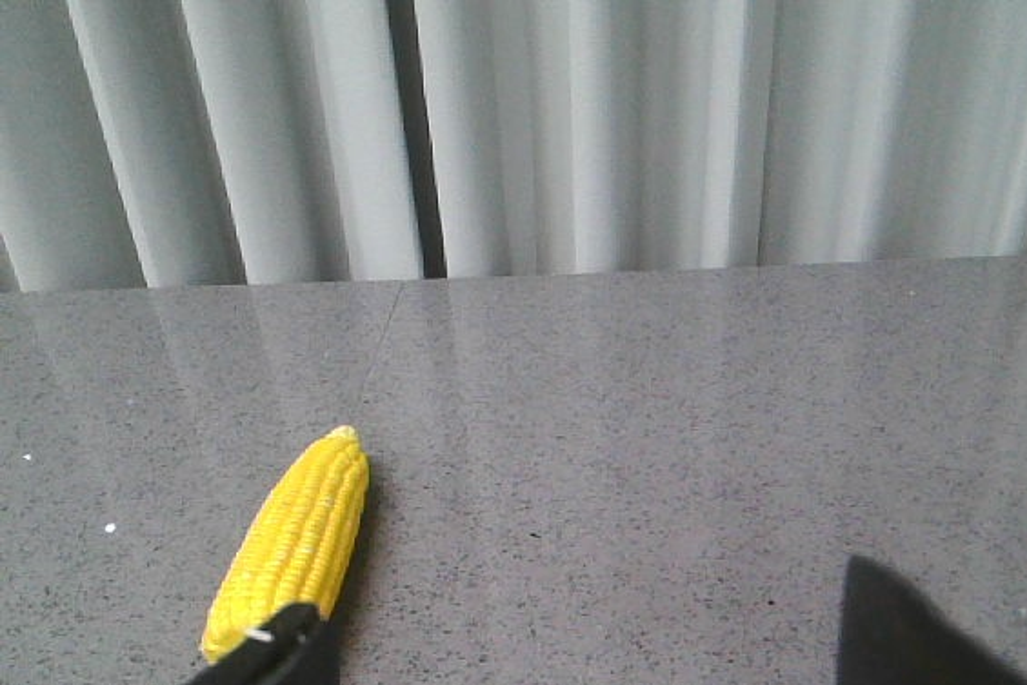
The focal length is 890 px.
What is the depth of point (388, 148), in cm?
72.2
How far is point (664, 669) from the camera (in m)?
0.391
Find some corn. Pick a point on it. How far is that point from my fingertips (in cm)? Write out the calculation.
Where the fingertips would meet: at (599, 660), depth ≈ 11.7 cm
Corn: at (293, 558), depth ≈ 39.1 cm
Ahead = object depth - fingertip depth = 39.1 - 11.7 = 27.4 cm
Right of the fingertips ≈ -12.6 cm
Down from the fingertips ≈ 3.1 cm
Straight-line distance = √(ahead² + right² + down²) = √(27.4² + (-12.6)² + 3.1²) = 30.3 cm
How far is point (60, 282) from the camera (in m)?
0.779
